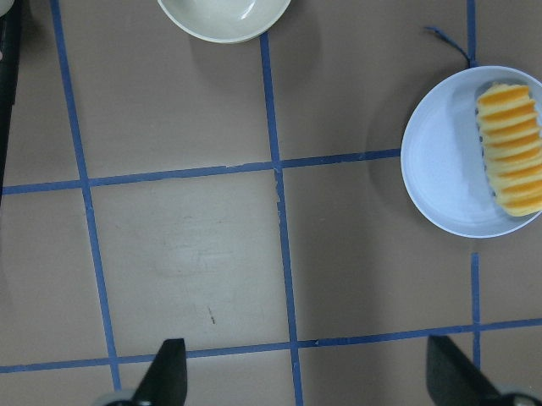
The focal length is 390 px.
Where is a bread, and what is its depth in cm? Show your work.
Position in the image: (513, 147)
Opposite edges: (503, 83), (524, 216)
Apparent span = sqrt((524 - 503)^2 + (216 - 83)^2) = 135 px
True span: about 15.5 cm
Depth = focal length * true span / apparent span = 390 * 15.5 / 135 = 44.8 cm
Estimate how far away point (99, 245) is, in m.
0.503
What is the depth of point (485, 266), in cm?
50.7
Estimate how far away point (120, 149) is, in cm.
48.5
